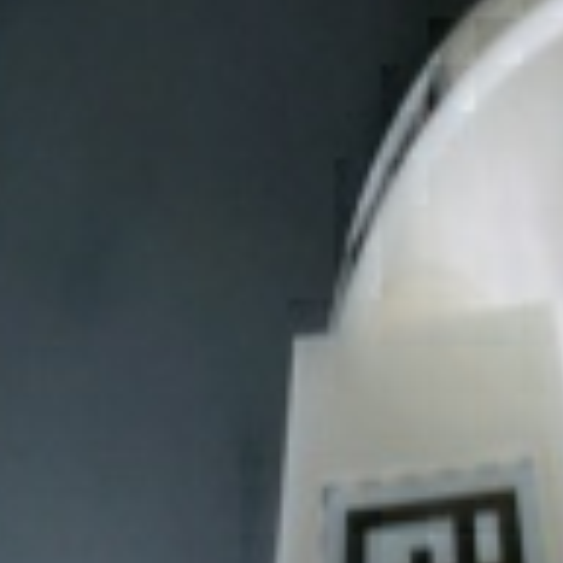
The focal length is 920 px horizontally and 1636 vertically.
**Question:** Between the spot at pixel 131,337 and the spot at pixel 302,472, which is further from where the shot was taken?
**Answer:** the spot at pixel 131,337

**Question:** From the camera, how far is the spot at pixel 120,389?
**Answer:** 6.5 inches

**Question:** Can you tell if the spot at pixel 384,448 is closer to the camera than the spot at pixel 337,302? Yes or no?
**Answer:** yes

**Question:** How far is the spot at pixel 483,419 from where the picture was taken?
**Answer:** 3.6 inches

